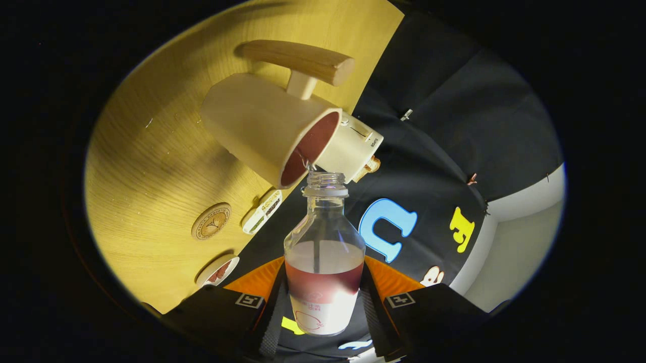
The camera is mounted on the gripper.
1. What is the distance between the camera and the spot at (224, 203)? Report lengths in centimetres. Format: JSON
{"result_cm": 22.6}
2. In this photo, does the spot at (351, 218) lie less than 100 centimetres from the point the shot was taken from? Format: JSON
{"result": true}
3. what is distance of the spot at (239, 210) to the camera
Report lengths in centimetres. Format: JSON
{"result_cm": 29.1}
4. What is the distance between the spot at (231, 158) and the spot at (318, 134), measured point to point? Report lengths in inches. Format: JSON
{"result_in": 5.1}
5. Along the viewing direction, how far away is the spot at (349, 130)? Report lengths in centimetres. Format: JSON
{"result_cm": 39.7}
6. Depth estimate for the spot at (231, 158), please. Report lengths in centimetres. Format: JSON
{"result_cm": 19.3}
